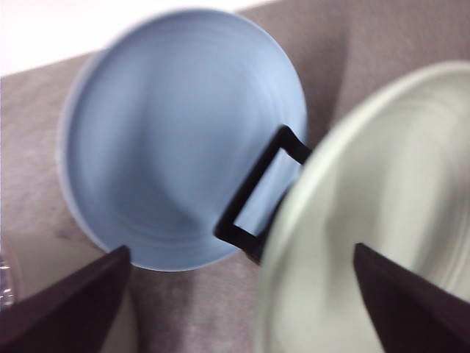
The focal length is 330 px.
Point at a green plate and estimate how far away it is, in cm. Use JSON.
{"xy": [375, 206], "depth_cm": 17.1}
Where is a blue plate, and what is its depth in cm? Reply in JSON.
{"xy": [183, 140], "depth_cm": 26.8}
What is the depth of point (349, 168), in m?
0.15
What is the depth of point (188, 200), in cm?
28.4
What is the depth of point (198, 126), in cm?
27.2
